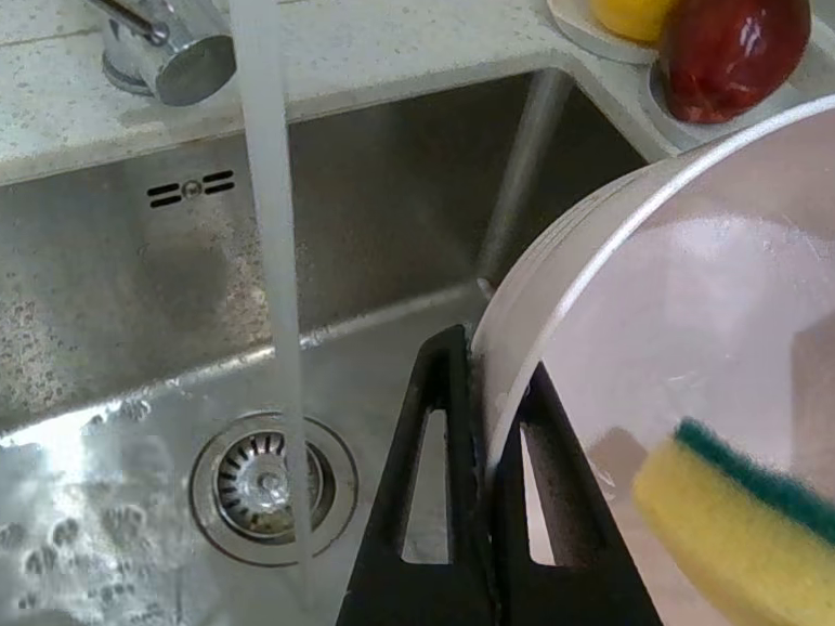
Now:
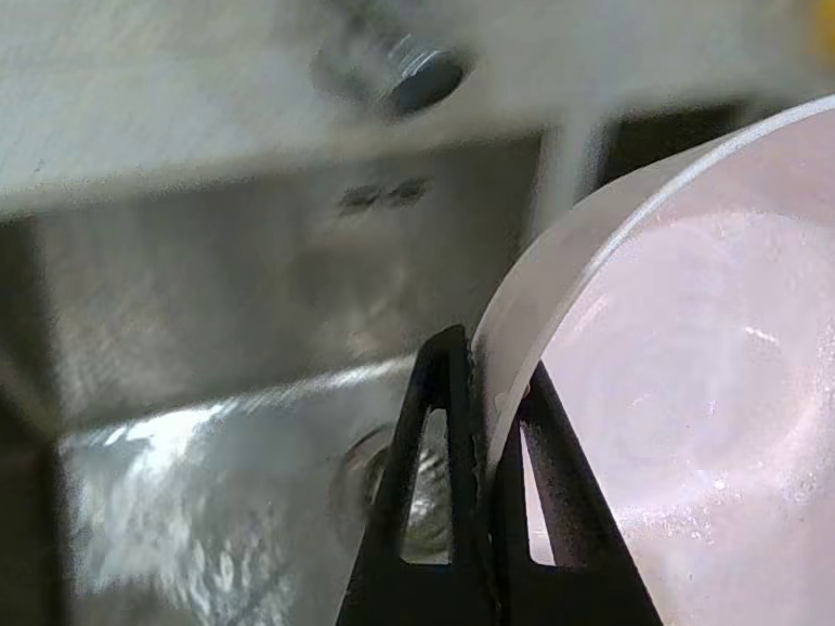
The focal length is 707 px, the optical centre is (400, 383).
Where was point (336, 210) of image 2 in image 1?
[147, 204]
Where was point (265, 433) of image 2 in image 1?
[118, 439]
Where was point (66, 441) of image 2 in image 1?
out of view
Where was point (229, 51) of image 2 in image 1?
[10, 49]
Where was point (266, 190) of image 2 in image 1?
[64, 188]
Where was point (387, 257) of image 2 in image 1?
[211, 248]
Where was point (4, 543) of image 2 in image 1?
out of view
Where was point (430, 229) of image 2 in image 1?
[250, 216]
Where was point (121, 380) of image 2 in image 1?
out of view
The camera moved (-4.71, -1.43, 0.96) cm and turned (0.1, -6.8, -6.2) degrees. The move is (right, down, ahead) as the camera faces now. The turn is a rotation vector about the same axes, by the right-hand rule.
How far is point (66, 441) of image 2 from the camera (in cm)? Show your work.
Same point in image 1: out of view, so can't triangulate
Estimated depth ≈ 49.2 cm
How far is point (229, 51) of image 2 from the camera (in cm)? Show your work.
Same point in image 1: (10, 49)
Lens distortion: small
Without the rotation = (10, 49) rotated by (-0.1, 6.8, 6.2) degrees = (149, 34)
Disparity in x = 149 − 229 = -80 px
Pixels from centre = 149 − 400 = -251 px
Depth = (focal length × move right − pixels from centre × move ahead) / disparity = (707 × (-4.71) − (-251) × 0.96) / (-80) = (-3329.97 − (-240.96)) / (-80) = -3089.01 / (-80) = 38.6 cm
